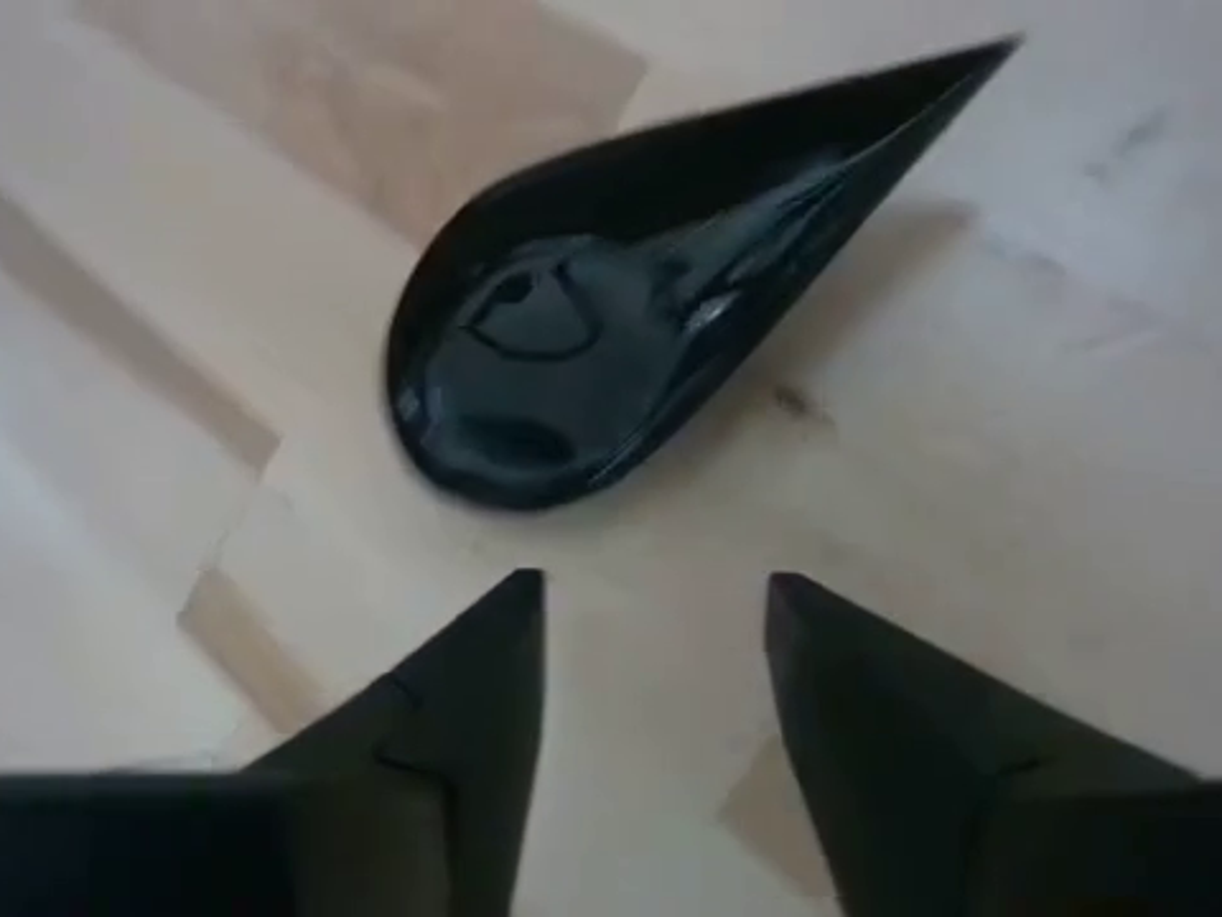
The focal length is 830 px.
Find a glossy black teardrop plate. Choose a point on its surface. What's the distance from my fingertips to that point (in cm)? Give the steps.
Where the fingertips would meet: pixel (657, 601), depth ≈ 10.9 cm
Glossy black teardrop plate: pixel (614, 271), depth ≈ 11.1 cm
Ahead = object depth − fingertip depth = 11.1 − 10.9 = 0.2 cm
Right of the fingertips ≈ -0.6 cm
Down from the fingertips ≈ -4.4 cm
Distance = √(ahead² + right² + down²) = √(0.2² + (-0.6)² + (-4.4)²) = 4.4 cm
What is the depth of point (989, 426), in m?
0.113
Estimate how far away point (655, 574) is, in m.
0.132
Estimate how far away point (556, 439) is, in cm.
12.2
